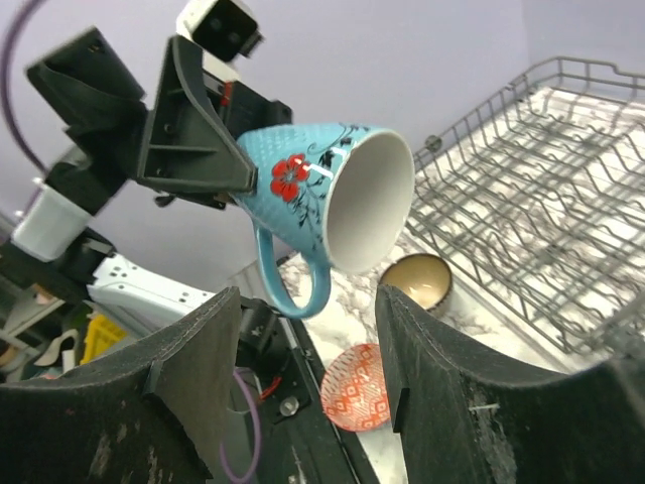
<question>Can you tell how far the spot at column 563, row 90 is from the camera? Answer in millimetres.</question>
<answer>811 mm</answer>
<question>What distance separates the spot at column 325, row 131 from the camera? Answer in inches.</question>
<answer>8.3 in</answer>
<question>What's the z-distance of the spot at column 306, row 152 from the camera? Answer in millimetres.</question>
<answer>204 mm</answer>
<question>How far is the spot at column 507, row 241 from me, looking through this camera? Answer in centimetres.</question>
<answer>62.3 cm</answer>
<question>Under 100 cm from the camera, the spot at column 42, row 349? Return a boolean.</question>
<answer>false</answer>
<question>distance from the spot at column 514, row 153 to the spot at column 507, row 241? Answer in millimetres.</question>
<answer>222 mm</answer>
